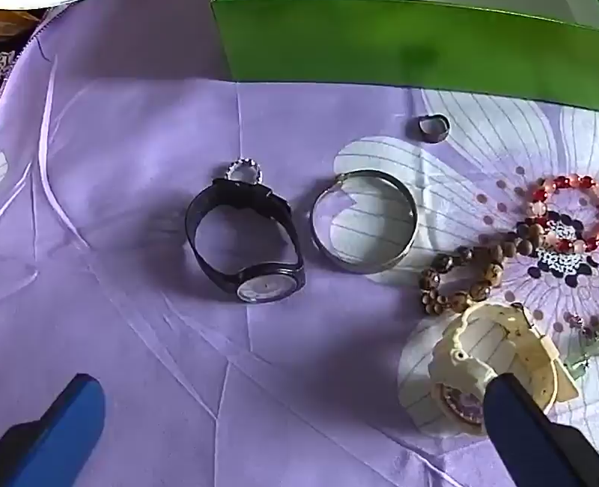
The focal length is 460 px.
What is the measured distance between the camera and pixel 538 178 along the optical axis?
255 mm

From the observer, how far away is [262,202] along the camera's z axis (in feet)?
0.820

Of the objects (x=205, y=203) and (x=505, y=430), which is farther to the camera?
(x=205, y=203)

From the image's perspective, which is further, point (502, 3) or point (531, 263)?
point (502, 3)

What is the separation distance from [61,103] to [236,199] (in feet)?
0.577

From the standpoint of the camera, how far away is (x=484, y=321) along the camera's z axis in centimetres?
22.7

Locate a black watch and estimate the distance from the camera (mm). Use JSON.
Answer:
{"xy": [245, 244], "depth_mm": 253}

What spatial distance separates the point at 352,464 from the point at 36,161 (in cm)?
28.4

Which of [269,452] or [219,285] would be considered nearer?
[269,452]

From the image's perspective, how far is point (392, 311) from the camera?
23.3 cm

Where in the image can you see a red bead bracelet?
(570, 209)

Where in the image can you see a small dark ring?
(433,124)

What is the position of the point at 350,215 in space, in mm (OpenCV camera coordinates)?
(28, -16, 255)

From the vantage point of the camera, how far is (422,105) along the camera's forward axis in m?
0.281

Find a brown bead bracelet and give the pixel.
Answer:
(461, 276)

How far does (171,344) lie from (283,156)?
0.414 ft

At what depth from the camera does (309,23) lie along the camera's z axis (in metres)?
0.244

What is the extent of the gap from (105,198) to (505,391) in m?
0.251

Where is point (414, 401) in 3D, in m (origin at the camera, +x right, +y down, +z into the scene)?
(0.057, 0.078, 0.214)

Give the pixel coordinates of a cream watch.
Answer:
(487, 363)

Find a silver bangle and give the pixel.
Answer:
(364, 229)

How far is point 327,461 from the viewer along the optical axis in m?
0.206

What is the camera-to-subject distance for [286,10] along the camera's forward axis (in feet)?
0.772
